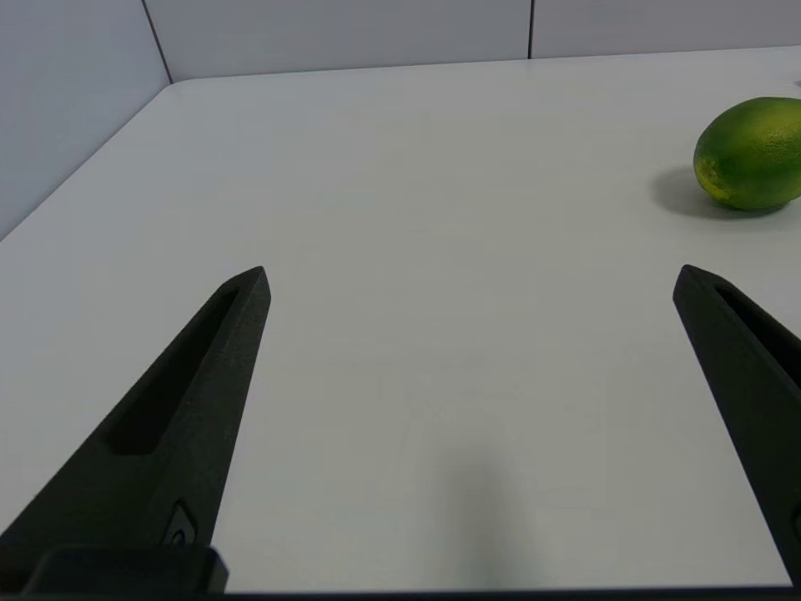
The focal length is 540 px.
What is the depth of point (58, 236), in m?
0.362
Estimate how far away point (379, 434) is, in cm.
22.6
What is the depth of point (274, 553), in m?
0.190
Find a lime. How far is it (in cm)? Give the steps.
Position in the image: (766, 148)
Endpoints: (740, 103), (789, 200)
Size in the image = √((789 − 740)² + (200 − 103)²) = 109 px
True size ≈ 6.3 cm
Distance = focal length × true size / size in the image = 540 × 6.3 / 109 = 31.2 cm
